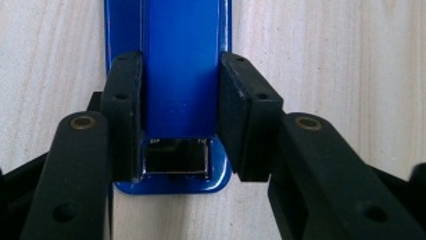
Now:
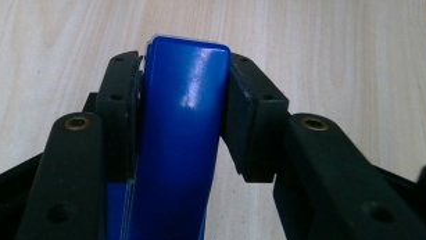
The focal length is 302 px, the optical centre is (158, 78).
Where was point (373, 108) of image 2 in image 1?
out of view
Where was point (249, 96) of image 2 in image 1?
on the gripper
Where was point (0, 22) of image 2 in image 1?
out of view
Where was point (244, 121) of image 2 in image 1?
on the gripper
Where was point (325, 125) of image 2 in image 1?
on the gripper
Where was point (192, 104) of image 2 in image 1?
moved
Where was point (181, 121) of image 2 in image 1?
moved
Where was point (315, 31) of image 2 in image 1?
out of view
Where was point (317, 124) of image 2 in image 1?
on the gripper
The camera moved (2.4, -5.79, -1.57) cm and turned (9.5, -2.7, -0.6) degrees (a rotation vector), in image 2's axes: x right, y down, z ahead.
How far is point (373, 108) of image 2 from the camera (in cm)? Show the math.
Same point in image 1: out of view, so can't triangulate
Estimated depth ≈ 17.5 cm
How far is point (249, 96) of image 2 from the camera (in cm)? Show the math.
Same point in image 1: it moves with the camera, so can't triangulate
Estimated depth ≈ 7.8 cm
